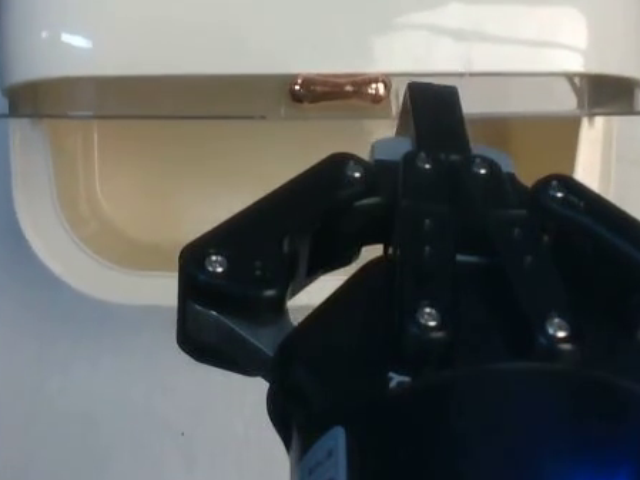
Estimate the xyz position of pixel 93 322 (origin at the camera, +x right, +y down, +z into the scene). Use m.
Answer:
(-0.170, 0.062, 0.645)

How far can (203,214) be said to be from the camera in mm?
638

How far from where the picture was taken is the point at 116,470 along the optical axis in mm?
655

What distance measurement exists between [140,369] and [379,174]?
49.9 cm

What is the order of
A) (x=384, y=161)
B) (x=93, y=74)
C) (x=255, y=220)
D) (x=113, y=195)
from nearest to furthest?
(x=255, y=220) < (x=384, y=161) < (x=93, y=74) < (x=113, y=195)

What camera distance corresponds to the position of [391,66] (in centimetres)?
37.3

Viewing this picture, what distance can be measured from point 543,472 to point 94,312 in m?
0.57

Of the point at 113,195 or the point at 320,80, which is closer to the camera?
the point at 320,80

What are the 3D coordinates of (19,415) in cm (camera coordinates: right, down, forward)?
(-22.6, 13.2, 64.8)

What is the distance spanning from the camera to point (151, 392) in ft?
2.14

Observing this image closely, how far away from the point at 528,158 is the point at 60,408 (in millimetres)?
385

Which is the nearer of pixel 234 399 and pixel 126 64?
pixel 126 64

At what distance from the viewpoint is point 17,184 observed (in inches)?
19.02

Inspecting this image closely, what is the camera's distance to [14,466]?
0.65 metres

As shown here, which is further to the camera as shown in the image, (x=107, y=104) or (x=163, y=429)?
(x=163, y=429)

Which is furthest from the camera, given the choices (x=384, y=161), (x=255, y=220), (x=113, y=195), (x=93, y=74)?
(x=113, y=195)

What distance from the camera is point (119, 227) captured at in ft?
2.06

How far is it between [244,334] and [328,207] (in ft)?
0.11

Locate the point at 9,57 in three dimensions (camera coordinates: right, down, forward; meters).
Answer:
(-0.136, -0.080, 0.380)

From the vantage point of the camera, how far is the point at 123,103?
37.2 cm

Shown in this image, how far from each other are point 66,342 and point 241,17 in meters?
0.36

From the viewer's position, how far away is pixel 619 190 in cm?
65.6

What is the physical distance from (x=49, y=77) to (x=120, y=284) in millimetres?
158
